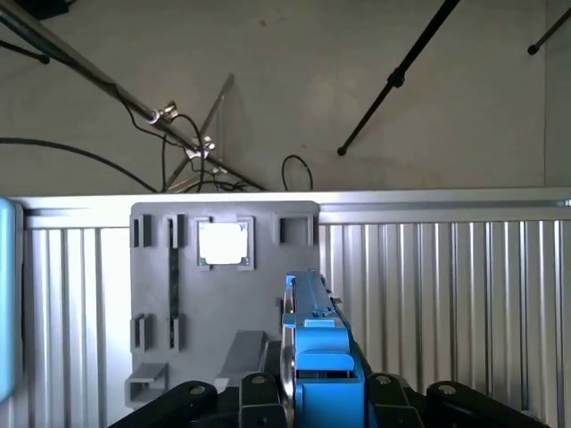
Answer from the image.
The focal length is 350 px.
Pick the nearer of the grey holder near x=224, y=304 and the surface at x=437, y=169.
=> The grey holder near x=224, y=304
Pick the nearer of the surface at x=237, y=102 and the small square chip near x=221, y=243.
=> The small square chip near x=221, y=243
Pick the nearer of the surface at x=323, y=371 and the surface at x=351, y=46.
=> The surface at x=323, y=371
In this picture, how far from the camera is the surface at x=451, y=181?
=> Approx. 1.2 m
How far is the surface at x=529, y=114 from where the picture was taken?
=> Approx. 1.2 m
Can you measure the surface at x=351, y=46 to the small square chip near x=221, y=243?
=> Approx. 1.1 m
